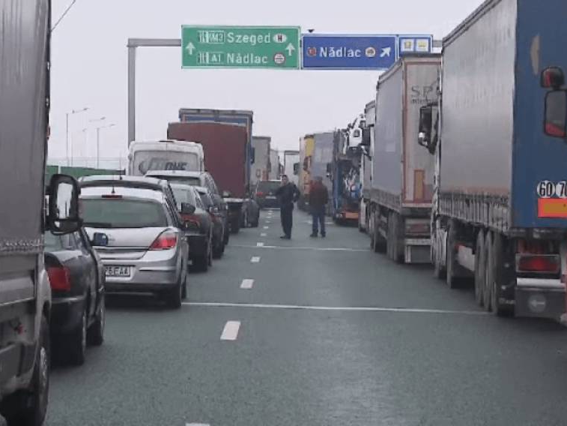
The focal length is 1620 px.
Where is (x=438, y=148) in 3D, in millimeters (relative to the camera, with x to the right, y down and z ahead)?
(2464, -1030, 25778)

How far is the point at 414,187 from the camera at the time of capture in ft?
94.0

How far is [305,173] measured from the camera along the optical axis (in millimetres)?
76277

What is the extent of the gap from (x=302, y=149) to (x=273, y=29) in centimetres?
2505

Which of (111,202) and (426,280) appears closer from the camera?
(111,202)

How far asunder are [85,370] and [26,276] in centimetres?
436

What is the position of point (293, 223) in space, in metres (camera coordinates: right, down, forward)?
(0.37, 0.38, 57.36)

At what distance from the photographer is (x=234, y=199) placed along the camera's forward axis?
45577 millimetres

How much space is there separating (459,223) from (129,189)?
19.4 ft

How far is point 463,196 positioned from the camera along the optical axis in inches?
851

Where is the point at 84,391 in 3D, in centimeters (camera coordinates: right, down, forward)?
(-145, 130, 1179)

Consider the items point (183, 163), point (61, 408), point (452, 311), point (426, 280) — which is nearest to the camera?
point (61, 408)

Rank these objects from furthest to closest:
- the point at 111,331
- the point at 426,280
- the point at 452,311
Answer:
the point at 426,280 > the point at 452,311 > the point at 111,331

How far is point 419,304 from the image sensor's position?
68.1 feet

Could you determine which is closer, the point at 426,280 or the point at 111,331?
the point at 111,331

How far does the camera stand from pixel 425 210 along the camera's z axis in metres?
28.8

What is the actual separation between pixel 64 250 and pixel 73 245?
0.36 meters

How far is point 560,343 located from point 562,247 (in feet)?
4.80

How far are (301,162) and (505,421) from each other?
226 ft

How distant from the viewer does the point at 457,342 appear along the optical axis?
15991 millimetres

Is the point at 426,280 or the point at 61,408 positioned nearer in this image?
the point at 61,408

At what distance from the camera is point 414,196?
94.1 feet

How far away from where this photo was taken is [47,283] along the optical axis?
32.4ft
